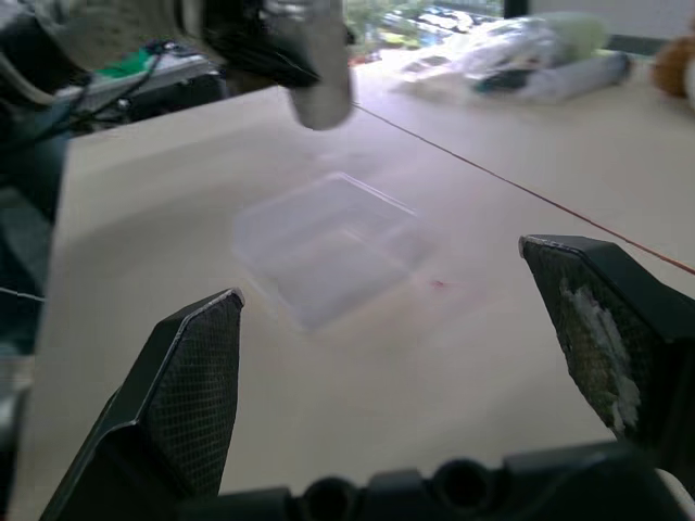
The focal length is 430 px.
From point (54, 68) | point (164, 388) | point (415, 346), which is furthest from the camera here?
point (54, 68)

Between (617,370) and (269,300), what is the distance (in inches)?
9.23

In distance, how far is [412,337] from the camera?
24.4 centimetres

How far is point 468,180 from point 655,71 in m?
0.251

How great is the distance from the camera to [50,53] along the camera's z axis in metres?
0.311

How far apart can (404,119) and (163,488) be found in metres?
0.525

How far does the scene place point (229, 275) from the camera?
0.315m

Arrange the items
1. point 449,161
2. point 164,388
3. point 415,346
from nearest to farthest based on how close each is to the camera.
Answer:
point 164,388 → point 415,346 → point 449,161

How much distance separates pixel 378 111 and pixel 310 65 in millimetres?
287

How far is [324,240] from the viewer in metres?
0.331

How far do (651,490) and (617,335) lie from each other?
0.090ft

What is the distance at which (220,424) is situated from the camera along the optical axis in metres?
0.078

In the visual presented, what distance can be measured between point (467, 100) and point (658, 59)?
205 mm

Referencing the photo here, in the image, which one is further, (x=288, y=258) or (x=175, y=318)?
(x=288, y=258)

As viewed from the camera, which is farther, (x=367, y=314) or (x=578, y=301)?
(x=367, y=314)

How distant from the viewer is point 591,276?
0.072 metres

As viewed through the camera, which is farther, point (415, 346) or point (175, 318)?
point (415, 346)

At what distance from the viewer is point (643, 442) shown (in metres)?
0.062

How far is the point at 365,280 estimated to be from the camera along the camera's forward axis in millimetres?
289

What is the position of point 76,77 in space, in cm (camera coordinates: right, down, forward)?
(-21.2, -14.6, 33.4)

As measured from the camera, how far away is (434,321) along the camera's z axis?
25.1cm

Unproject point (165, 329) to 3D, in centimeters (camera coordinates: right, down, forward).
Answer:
(-3.2, 1.2, 7.6)

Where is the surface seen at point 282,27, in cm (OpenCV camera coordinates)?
(-4.0, -15.5, 28.0)
